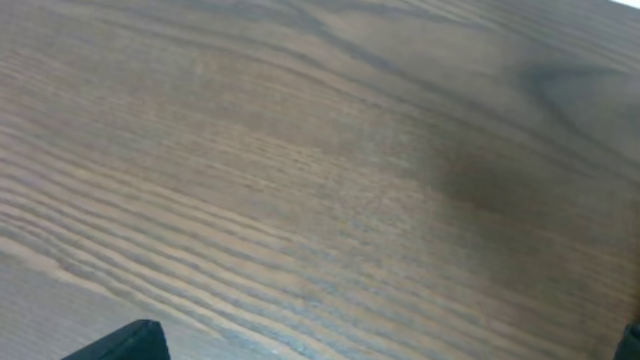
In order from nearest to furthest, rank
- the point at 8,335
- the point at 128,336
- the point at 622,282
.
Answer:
the point at 128,336 < the point at 622,282 < the point at 8,335

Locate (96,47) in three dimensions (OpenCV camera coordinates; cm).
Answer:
(-17.4, -10.5, 41.0)

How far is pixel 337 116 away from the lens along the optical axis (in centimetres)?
36.9

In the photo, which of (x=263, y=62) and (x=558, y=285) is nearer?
(x=558, y=285)

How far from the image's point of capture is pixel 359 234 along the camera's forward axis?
340 millimetres

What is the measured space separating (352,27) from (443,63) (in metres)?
0.080

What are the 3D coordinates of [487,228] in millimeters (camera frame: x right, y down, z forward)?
(117, 34, 330)

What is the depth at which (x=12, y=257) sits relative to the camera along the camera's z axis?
0.362 m

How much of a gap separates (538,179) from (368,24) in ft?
0.595

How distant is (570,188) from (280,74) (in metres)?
0.234

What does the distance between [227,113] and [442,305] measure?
0.210 meters

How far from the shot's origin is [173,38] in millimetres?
406

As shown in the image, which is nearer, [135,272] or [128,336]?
[128,336]

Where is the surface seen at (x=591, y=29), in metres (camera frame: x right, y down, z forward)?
(0.221, -0.124, 0.371)

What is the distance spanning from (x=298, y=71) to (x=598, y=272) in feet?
0.868

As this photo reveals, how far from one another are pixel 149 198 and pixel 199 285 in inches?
2.90

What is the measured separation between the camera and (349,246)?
0.338 m

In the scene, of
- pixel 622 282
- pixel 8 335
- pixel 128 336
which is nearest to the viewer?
pixel 128 336

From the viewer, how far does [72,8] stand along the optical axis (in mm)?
425

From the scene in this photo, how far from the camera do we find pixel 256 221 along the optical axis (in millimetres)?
351

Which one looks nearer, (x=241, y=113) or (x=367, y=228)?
(x=367, y=228)

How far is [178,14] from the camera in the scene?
414 mm

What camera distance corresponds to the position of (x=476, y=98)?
0.362 m
